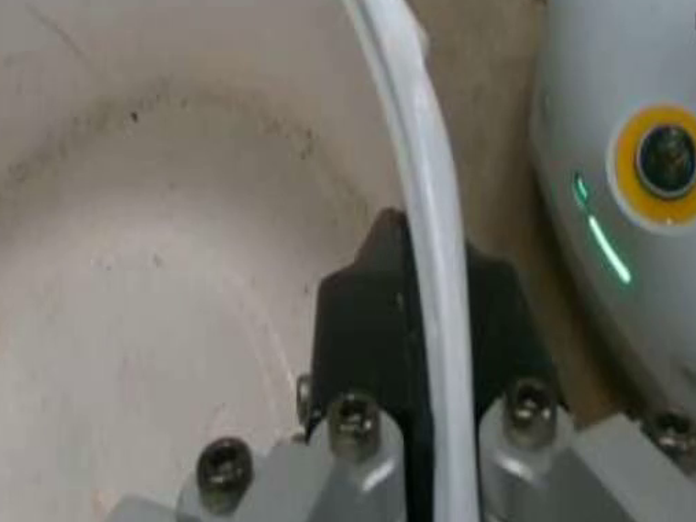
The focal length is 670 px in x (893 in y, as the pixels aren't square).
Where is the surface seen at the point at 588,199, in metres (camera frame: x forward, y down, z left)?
(0.625, -0.043, -0.223)

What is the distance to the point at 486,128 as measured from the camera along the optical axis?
2.913 feet

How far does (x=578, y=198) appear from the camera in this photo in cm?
64.0

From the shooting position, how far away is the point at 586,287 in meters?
0.704

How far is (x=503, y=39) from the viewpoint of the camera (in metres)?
0.914

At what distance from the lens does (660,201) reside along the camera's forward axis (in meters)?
0.559

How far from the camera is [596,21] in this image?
2.043 feet

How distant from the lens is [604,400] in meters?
0.763

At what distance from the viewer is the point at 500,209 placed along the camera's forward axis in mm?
856

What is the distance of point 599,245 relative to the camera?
62.9 cm

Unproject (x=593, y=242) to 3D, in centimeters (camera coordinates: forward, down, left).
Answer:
(63.5, -1.3, -23.1)
